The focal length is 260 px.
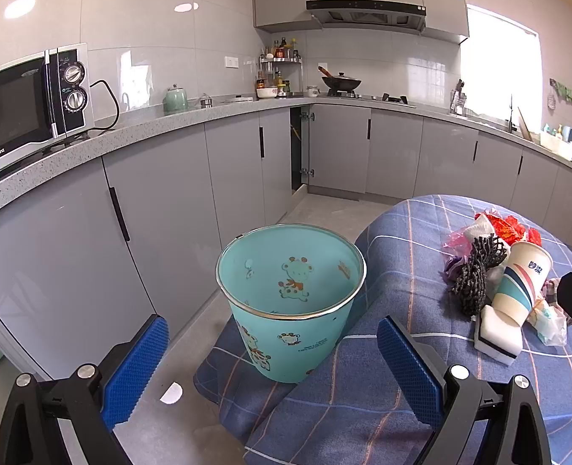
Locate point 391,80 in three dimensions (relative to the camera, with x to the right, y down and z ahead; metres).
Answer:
(0.940, -1.345, 1.881)

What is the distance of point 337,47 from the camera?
1892mm

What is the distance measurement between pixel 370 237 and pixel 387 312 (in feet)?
0.594

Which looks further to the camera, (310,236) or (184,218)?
(184,218)

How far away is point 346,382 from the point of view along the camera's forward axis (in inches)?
10.63

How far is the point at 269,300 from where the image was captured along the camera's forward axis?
0.528 metres

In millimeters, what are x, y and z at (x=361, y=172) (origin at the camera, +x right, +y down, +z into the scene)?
(571, -453, 1892)

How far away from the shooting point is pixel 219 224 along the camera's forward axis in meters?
0.999

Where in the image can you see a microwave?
(5, 115)

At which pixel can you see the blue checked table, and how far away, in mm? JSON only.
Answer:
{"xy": [356, 410], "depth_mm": 231}

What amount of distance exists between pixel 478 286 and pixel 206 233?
2.844 ft

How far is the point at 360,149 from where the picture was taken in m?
1.804

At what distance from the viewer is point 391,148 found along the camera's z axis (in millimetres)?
1715

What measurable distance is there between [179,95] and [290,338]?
52.53 inches

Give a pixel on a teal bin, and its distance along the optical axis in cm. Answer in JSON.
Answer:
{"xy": [291, 305], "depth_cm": 53.8}

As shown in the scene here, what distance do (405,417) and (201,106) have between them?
1.534 meters

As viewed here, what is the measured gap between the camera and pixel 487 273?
0.267 meters

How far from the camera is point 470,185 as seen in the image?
157.2 centimetres

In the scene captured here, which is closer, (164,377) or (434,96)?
(164,377)

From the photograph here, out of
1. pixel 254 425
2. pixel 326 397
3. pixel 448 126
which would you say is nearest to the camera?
pixel 326 397
